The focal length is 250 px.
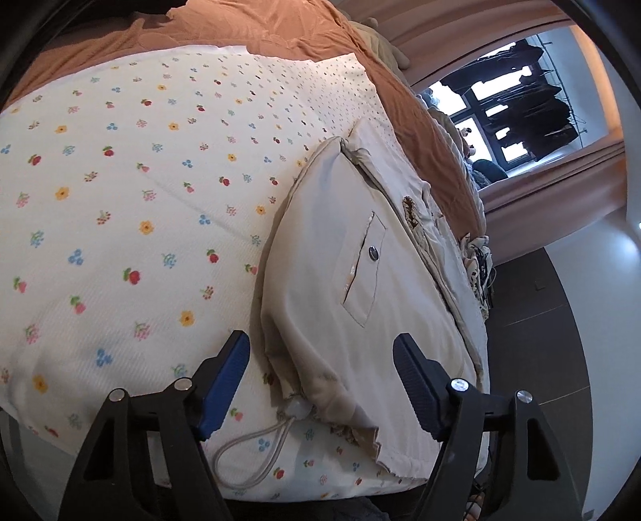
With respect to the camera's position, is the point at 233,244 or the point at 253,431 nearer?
the point at 253,431

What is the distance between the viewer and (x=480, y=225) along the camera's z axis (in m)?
0.963

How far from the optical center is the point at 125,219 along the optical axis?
80mm

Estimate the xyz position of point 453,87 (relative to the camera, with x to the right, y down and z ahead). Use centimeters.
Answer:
(102.3, -139.2, 126.5)

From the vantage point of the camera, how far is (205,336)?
0.095 m

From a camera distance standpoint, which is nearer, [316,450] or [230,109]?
[316,450]

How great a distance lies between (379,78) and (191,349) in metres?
0.807

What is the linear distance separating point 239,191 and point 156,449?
142mm

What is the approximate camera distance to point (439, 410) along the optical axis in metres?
0.062

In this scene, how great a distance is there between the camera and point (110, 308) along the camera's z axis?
0.067 meters

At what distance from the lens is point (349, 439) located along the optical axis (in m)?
0.134

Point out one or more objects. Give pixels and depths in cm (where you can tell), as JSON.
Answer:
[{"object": "beige jacket", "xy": [353, 256], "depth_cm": 19.5}, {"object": "floral bedspread", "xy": [119, 200], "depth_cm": 7.9}, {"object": "orange quilt", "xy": [261, 28]}, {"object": "dark floor", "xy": [533, 328]}]

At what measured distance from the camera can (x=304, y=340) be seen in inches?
4.07

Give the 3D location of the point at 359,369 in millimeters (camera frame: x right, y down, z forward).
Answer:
(27, 64, 151)

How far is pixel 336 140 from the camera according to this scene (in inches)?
9.69

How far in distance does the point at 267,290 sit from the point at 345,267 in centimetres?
7.9

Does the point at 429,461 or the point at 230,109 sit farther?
the point at 429,461

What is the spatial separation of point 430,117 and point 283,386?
964mm
